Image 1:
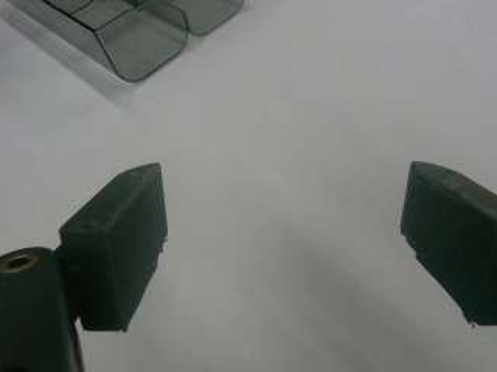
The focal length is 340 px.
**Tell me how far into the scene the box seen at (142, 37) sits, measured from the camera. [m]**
0.214 meters.

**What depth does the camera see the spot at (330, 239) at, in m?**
0.155 meters.

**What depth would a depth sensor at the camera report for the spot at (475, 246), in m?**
0.072 meters.

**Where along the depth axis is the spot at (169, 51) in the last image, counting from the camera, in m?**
0.237 meters.

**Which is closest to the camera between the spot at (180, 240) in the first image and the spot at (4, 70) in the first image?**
The spot at (180, 240) in the first image.

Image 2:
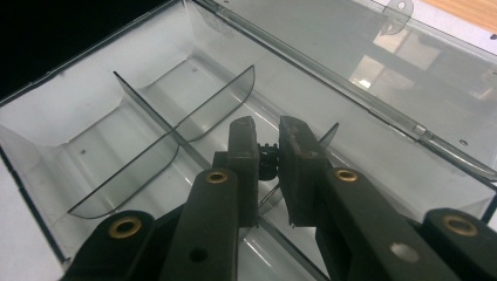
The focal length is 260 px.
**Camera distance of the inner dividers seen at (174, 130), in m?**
0.131 meters.

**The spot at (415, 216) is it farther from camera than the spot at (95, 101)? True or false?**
False.

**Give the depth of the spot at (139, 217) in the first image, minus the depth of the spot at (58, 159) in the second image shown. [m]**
-0.075 meters.

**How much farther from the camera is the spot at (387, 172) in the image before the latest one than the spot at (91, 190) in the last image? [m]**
0.025 meters.

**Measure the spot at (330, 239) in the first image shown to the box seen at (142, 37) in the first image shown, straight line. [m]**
0.168 meters.

